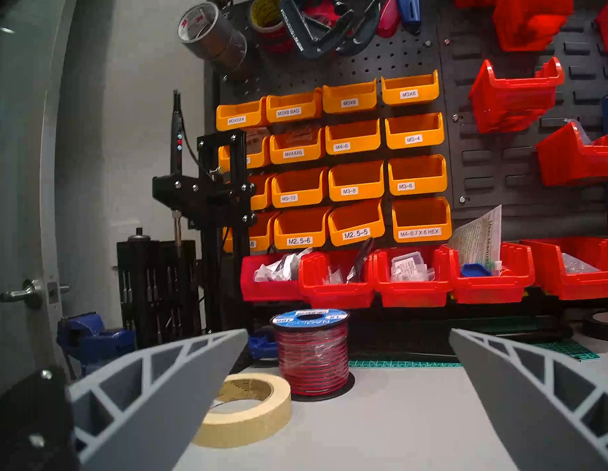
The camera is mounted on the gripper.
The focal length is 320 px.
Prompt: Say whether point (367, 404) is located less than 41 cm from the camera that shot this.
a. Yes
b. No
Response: a

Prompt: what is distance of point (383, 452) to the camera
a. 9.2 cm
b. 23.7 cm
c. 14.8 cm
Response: b

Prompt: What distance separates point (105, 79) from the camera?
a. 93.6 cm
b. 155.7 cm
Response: a

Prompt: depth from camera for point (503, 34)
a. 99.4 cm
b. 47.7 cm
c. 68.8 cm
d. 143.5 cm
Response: b

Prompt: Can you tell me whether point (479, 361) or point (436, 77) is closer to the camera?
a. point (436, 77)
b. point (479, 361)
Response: b

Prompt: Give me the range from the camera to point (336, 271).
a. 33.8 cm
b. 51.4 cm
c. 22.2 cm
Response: b

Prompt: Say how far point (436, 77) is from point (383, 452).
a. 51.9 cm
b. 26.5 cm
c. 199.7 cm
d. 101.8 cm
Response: a

